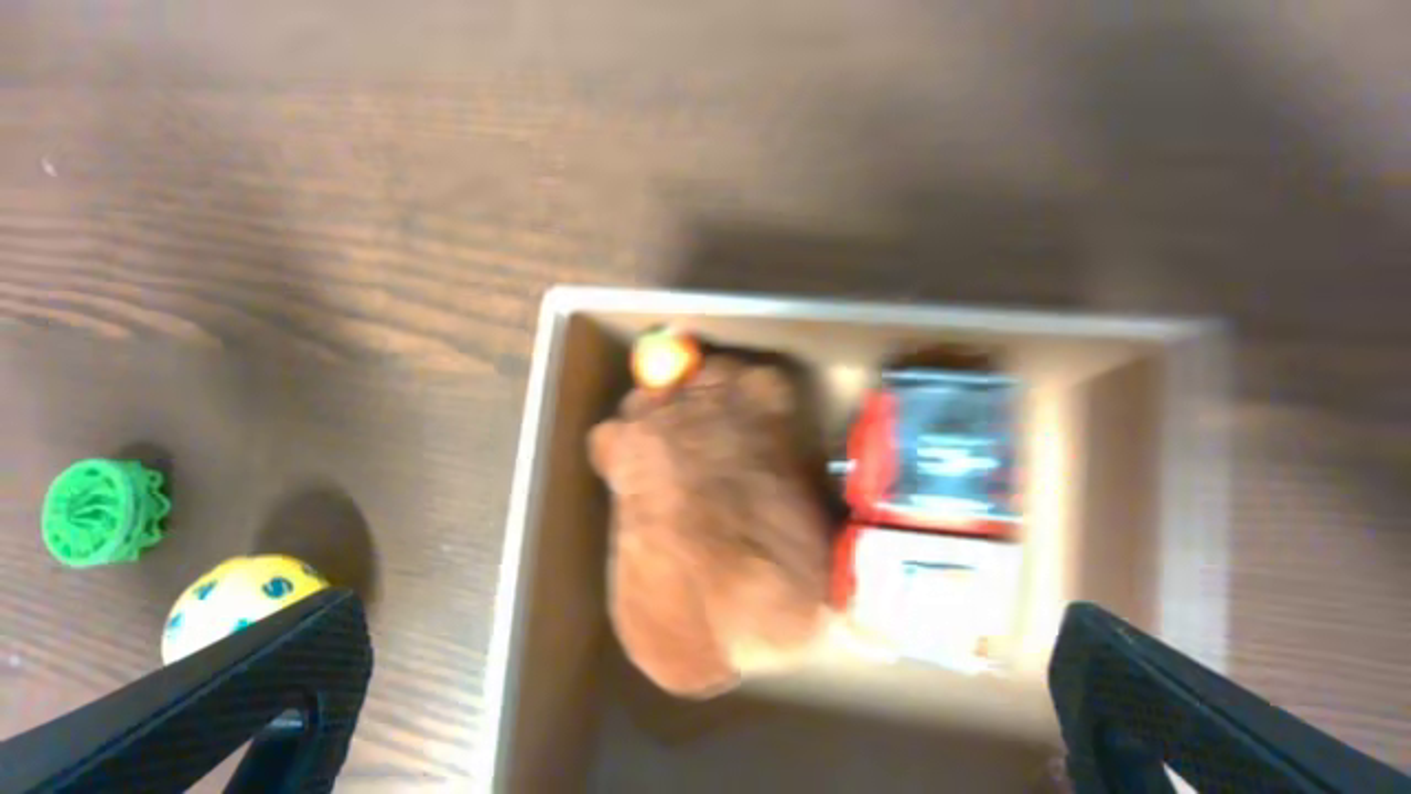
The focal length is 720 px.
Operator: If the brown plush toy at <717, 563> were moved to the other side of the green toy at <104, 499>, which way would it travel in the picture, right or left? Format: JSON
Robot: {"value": "left"}
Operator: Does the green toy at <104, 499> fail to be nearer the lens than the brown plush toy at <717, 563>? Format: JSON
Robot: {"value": "yes"}
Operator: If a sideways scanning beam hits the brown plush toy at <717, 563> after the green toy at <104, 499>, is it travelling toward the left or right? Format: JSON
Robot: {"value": "right"}
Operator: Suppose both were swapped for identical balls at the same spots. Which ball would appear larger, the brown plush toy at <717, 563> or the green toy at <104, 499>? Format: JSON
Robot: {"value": "the brown plush toy"}
